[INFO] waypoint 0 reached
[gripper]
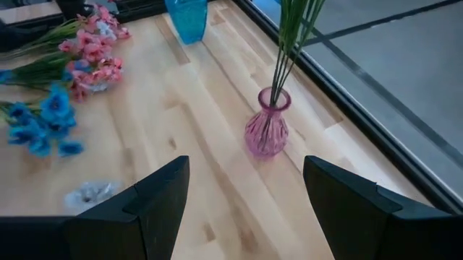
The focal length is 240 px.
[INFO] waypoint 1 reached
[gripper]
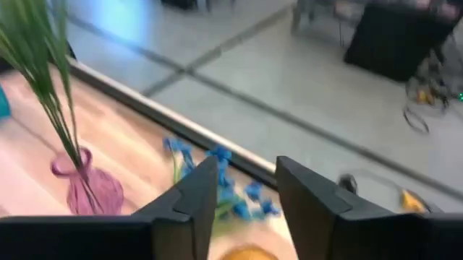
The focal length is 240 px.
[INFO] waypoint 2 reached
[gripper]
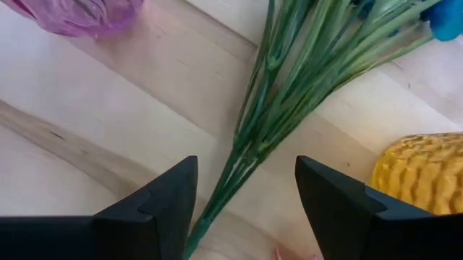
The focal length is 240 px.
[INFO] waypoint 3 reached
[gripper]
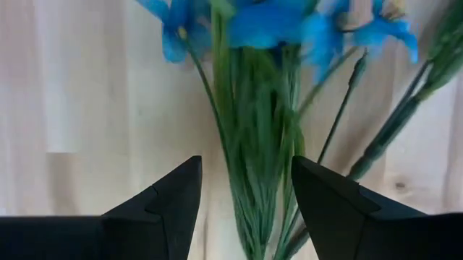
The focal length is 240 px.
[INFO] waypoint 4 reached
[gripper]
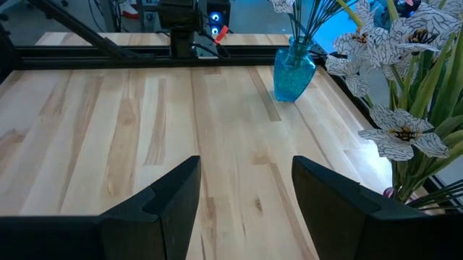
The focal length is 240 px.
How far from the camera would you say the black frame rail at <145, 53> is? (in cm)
57.5 centimetres

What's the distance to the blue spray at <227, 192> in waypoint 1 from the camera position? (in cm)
32.4 centimetres

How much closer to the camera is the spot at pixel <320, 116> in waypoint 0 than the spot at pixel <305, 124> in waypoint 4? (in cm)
6.7 centimetres

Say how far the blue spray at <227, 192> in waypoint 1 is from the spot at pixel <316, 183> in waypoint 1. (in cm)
25.9 centimetres

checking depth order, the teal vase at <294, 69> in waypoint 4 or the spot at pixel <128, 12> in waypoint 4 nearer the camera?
the teal vase at <294, 69> in waypoint 4

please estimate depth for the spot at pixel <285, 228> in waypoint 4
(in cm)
30.8 centimetres

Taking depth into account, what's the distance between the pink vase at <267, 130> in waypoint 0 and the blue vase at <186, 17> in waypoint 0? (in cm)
29.5 centimetres

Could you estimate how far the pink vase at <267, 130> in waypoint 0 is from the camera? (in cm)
29.3 centimetres

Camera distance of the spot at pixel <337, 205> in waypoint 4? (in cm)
7.2 centimetres

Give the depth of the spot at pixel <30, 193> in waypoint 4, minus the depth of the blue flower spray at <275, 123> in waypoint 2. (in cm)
18.0 centimetres

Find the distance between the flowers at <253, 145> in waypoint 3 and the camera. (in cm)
10.9 centimetres

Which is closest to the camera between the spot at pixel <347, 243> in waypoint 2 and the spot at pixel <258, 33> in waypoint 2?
the spot at pixel <347, 243> in waypoint 2

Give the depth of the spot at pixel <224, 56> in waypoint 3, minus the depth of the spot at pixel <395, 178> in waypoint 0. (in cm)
-22.1 centimetres

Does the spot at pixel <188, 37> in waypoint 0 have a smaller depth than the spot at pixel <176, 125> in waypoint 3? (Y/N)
N

